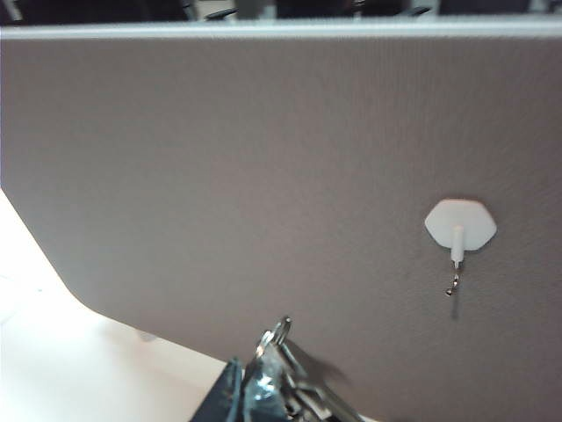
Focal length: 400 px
What's the z-distance of the point at (226,351) from the camera? Report lengths in cm. Leave out the unit. Answer: 39.7
Find the distance between the point at (389,178) and the camera. Report lengths in cm. Leave out the unit. Answer: 20.1
What distance is the point at (254,63) from the camera at? Report lengths in cm. Leave out the unit. Answer: 19.5
For this image, determine the depth of the point at (217,113). Report lengths in cm. Leave out the unit. Answer: 22.3
How far does the point at (153,268) lie from the point of view of this shot? Report lengths in cm. Leave out the unit. Answer: 35.7
How far is the point at (153,268) away from the point at (33,283)? Report lengths in cm. Leave out the unit. Answer: 33.9
Determine whether the point at (33,283) is positioned farther from the camera than the point at (368,129). Answer: yes
how far the point at (254,63) from the point at (226,351)
Report lengths in cm. Leave out the unit. Answer: 29.5
